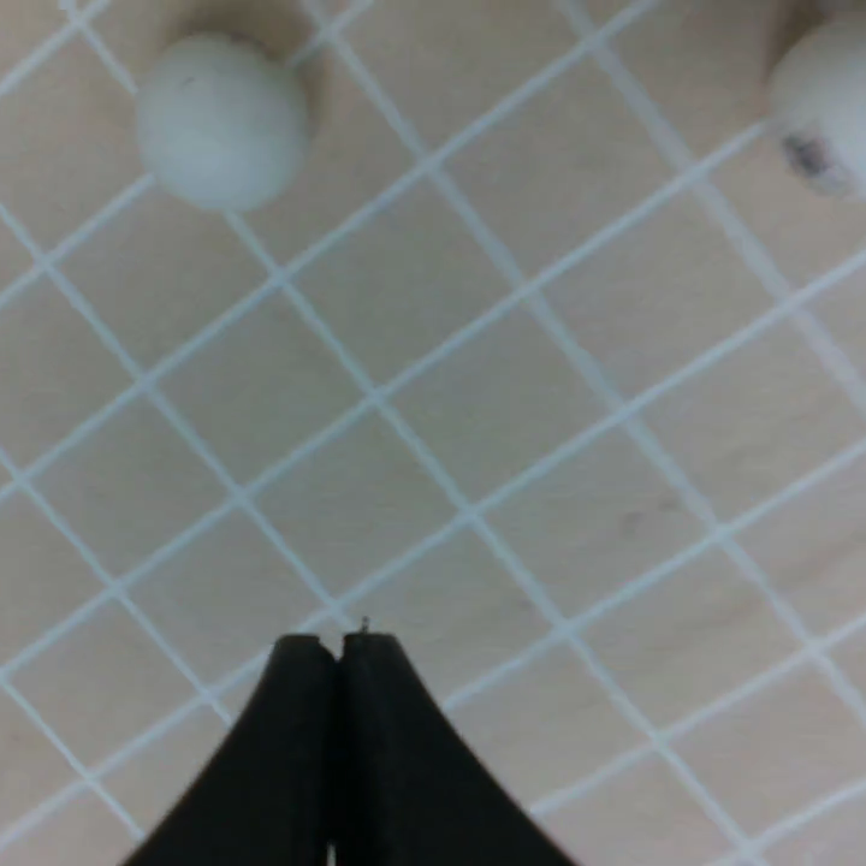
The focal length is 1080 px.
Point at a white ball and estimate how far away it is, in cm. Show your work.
Position in the image: (219, 98)
Endpoints: (149, 75), (293, 176)
Span in the image = √((293 − 149)² + (176 − 75)²) = 176 px
True span ≈ 4.0 cm
Distance = focal length × true span / span in the image = 1080 × 4.0 / 176 = 24.5 cm
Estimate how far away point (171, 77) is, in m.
0.252
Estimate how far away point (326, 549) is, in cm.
29.6
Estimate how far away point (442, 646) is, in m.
0.298
